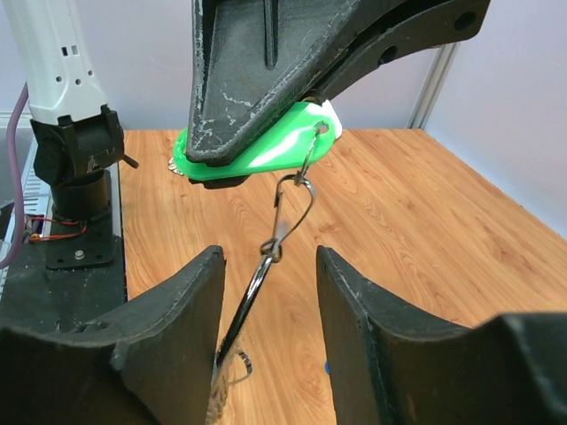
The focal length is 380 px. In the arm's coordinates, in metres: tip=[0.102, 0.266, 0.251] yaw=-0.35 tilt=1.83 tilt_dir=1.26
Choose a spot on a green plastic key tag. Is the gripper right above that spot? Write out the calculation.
Green plastic key tag: pixel (279, 150)
Going straight down, the gripper lands at: (259, 256)
Error right in the picture ≈ -0.001 m
Error up in the picture ≈ -0.014 m, after correcting for the viewing angle (in raw pixels, the point is above the landing spot)
Picture right, in the arm's axes = (cos(yaw), sin(yaw)) = (cos(-0.35), sin(-0.35)) = (0.939, -0.343)
Picture up, in the arm's axes = (-sin(yaw), cos(yaw)) = (0.343, 0.939)
Move = error right × picture right + error up × picture up = -0.001 × (0.939, -0.343) + (-0.014) × (0.343, 0.939) = (-0.006, -0.013) m
New position = tip + move = (0.102, 0.266) + (-0.006, -0.013) = (0.096, 0.253) m
Distance to move = √((-0.006)² + (-0.013)²) = 0.014 m
Lined up (within 0.02 m)? 0.014 < 0.02, so yes
